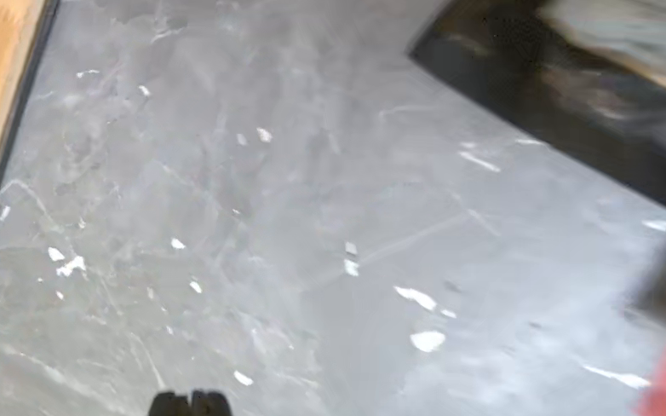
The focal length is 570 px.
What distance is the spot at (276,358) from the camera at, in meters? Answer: About 0.23 meters from the camera.
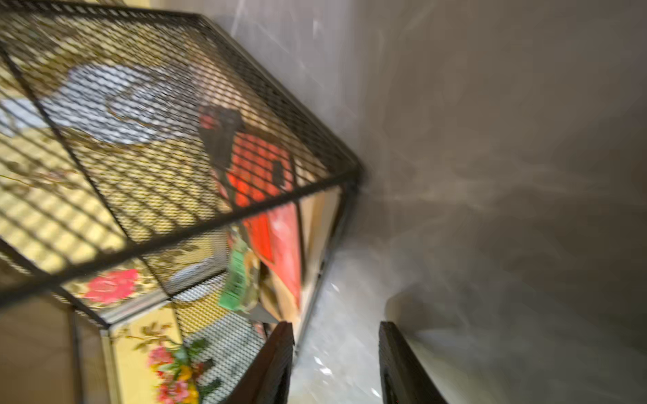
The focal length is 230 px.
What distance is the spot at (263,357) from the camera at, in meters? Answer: About 0.08 meters from the camera.
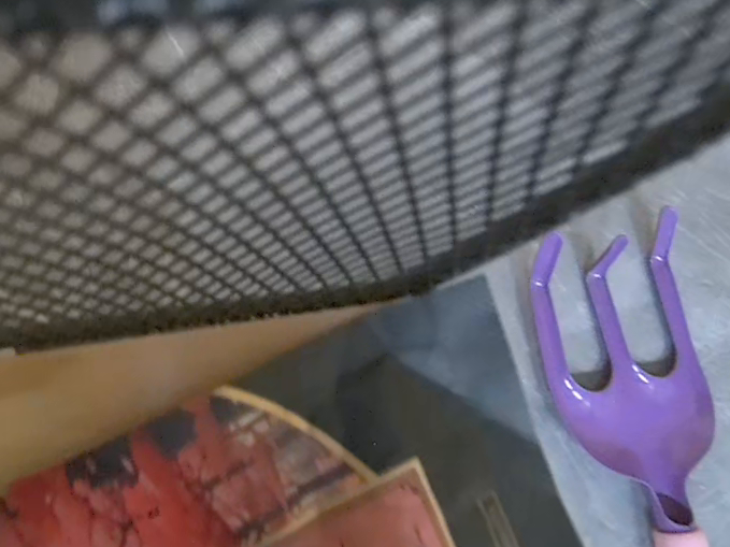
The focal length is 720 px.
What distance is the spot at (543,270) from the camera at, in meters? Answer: About 0.33 meters from the camera.
